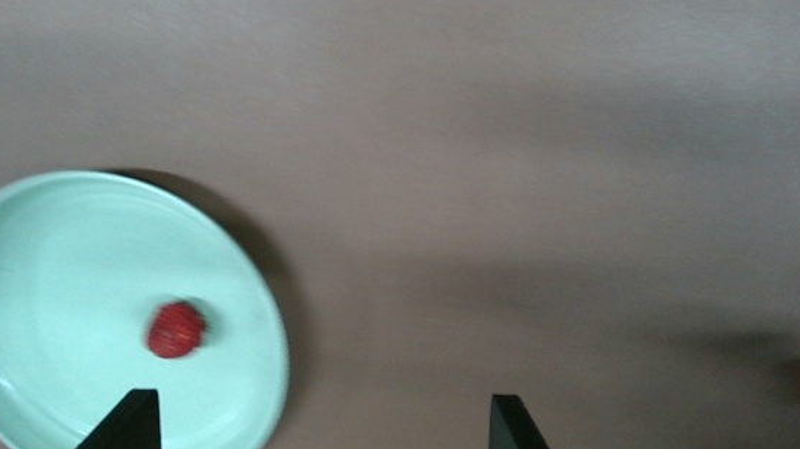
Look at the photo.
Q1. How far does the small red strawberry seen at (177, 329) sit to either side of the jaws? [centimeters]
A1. Left: 8.8 cm

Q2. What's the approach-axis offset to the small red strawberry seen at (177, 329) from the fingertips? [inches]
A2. About 5.3 in

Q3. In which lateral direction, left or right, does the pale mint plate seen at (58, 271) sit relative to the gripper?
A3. Left

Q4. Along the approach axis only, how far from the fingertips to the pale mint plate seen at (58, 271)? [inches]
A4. About 6.3 in

